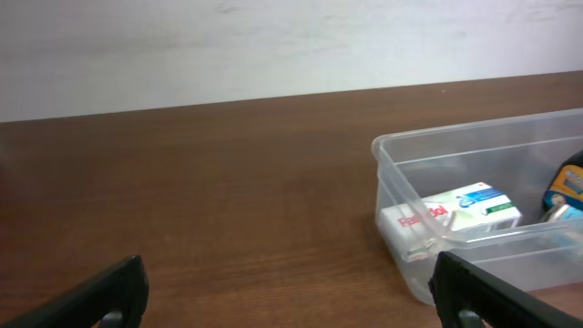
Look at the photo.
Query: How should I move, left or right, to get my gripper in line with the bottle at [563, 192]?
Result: right
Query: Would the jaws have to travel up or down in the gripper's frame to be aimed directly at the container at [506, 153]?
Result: down
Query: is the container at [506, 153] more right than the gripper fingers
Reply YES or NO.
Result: YES
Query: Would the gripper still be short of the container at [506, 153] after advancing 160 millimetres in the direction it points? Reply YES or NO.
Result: YES
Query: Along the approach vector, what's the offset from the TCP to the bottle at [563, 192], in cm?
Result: approximately 17 centimetres
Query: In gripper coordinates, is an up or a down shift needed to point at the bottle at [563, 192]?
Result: down
